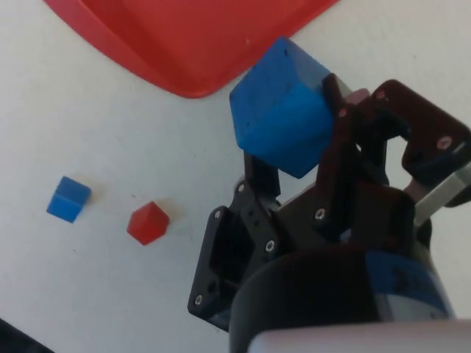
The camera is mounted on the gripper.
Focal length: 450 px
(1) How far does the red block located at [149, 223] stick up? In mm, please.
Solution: 32 mm
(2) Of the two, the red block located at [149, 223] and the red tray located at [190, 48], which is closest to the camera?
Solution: the red tray
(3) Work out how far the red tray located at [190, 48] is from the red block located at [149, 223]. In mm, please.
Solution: 183 mm
